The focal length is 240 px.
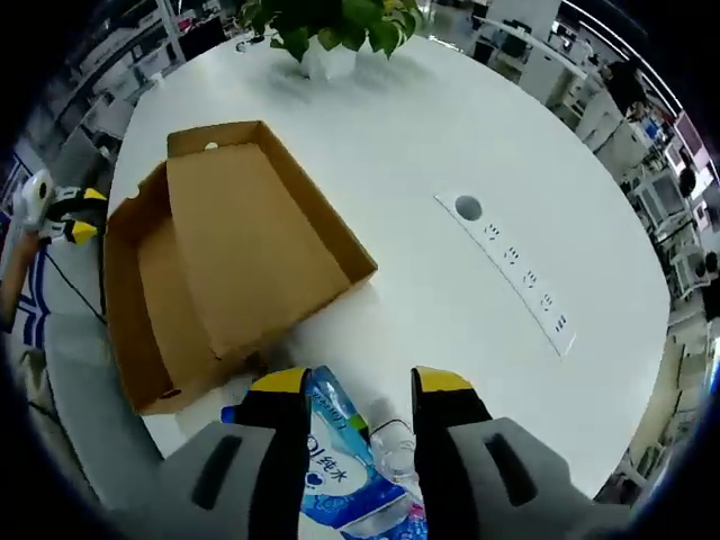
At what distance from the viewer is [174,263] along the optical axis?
0.882 ft

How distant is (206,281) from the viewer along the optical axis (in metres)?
0.18

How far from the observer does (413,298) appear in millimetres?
255

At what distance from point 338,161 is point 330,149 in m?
0.03

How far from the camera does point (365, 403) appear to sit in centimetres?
21.8

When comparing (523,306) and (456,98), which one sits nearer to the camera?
(523,306)

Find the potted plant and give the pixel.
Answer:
[326, 28]

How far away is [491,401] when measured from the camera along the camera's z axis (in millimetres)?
211

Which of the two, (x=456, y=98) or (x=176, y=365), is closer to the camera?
(x=176, y=365)

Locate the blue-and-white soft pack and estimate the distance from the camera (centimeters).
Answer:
(338, 456), 16.8 centimeters

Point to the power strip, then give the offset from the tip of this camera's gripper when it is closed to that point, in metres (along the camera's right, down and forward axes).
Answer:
[512,270], offset (0.185, -0.049, 0.136)

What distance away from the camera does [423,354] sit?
23.4cm

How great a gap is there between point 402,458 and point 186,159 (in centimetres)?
45.9

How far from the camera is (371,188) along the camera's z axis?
30.5 cm

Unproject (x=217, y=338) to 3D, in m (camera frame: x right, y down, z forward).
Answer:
(-0.114, 0.058, 0.158)

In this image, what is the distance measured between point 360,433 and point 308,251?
0.635 ft

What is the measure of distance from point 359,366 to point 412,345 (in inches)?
2.34

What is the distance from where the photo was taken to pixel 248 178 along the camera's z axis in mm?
269

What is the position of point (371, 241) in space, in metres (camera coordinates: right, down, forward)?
(0.012, -0.029, 0.279)

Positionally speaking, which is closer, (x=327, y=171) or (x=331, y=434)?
(x=331, y=434)
